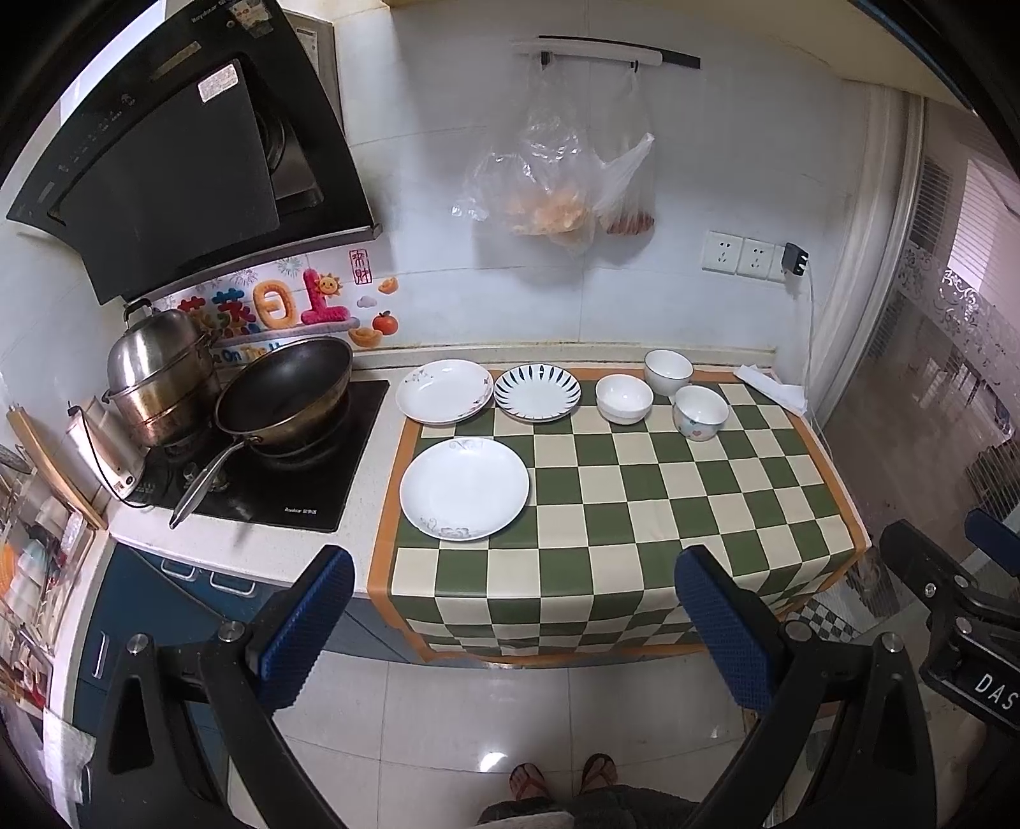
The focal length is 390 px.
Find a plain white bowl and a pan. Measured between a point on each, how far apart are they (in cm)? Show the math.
Plain white bowl: at (621, 395), depth ≈ 74.7 cm
Pan: at (274, 404), depth ≈ 71.8 cm
Gap in the image plane ≈ 72.2 cm
Depth gap = 74.7 - 71.8 = 2.9 cm
Distance = sqrt(gap in the image plane^2 + depth gap^2) = sqrt(72.2^2 + 2.9^2) = 72.3 cm
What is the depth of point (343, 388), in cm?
64.9
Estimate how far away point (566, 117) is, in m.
0.437
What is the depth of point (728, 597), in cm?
7.8
